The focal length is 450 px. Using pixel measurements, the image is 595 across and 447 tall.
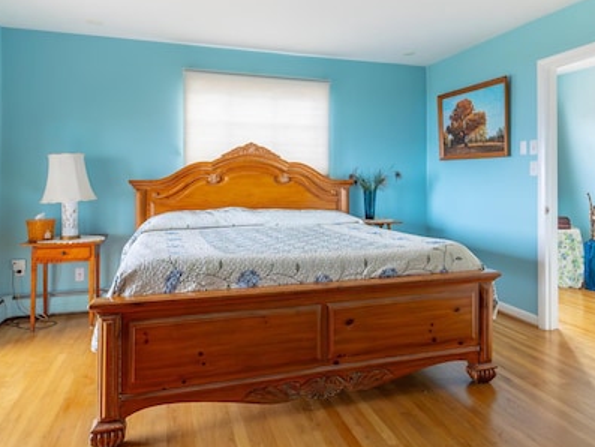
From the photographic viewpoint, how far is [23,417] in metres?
2.24

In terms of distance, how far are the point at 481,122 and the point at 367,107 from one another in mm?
1179

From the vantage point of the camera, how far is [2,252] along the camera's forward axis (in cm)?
380

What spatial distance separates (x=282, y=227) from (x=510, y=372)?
1.77 meters

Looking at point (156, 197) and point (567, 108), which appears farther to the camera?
point (567, 108)

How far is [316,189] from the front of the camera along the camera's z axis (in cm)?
429

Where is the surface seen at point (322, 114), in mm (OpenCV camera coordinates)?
(263, -1095, 4405)

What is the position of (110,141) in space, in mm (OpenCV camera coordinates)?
(-1613, -720, 3953)

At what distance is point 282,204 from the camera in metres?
4.18

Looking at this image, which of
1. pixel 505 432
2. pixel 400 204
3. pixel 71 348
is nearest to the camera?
pixel 505 432

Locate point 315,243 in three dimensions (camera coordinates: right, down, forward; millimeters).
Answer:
(109, 109, 2578)

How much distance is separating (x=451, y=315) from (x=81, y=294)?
3.11m

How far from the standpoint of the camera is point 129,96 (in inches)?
156

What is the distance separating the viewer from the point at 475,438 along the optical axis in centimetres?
193

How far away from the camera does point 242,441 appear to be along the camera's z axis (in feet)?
6.55

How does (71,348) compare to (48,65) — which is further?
(48,65)

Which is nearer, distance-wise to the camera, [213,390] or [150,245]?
[213,390]

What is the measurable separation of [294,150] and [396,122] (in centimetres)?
116

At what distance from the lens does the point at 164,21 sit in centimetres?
347

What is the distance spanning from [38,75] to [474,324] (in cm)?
383

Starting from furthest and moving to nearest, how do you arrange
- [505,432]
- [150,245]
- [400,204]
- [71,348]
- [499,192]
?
1. [400,204]
2. [499,192]
3. [71,348]
4. [150,245]
5. [505,432]

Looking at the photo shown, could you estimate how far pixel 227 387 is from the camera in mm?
2090

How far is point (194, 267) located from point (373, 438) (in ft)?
3.54
